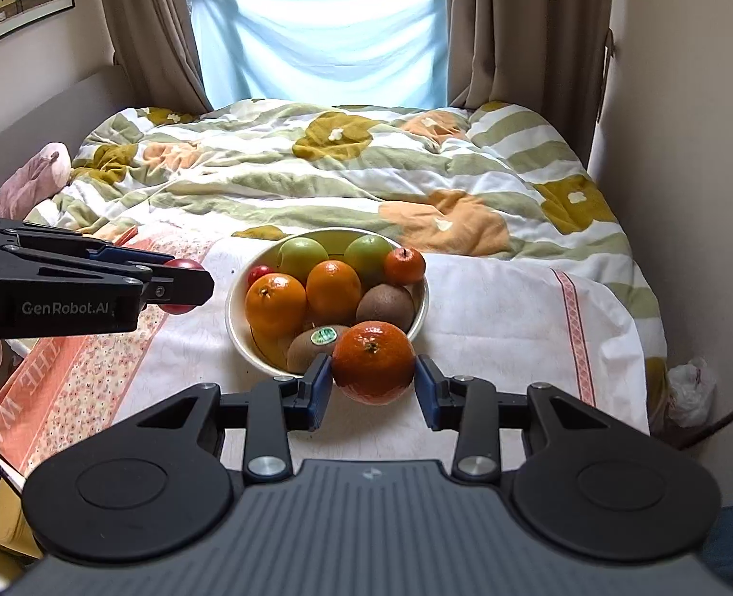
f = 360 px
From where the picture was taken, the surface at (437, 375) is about 11 centimetres away.
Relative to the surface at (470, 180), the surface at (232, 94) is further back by 63 centimetres.
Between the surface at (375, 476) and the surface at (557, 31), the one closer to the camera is the surface at (375, 476).
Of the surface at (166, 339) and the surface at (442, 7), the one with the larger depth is the surface at (442, 7).
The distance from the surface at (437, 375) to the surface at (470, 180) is 80 centimetres.
